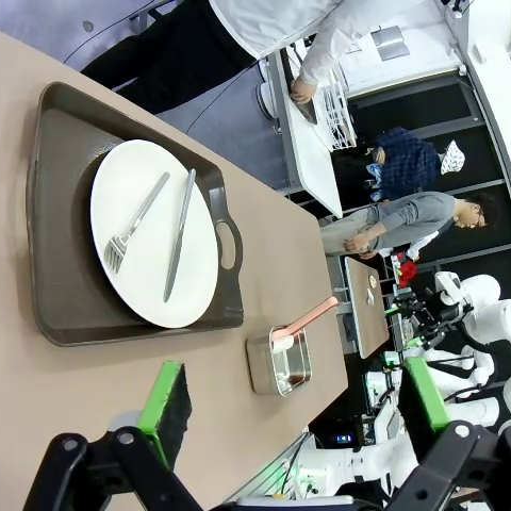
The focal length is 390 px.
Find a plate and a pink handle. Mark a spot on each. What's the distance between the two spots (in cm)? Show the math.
Plate: pixel (135, 164), depth ≈ 47.4 cm
Pink handle: pixel (329, 302), depth ≈ 69.8 cm
Gap across the image ≈ 34.2 cm
Depth gap = 69.8 - 47.4 = 22.4 cm
Distance = √(gap across the image² + depth gap²) = √(34.2² + 22.4²) = 40.9 cm
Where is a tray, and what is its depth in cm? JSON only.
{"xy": [79, 309], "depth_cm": 36.1}
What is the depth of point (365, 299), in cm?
242.1
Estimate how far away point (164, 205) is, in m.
0.52
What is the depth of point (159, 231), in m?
0.50
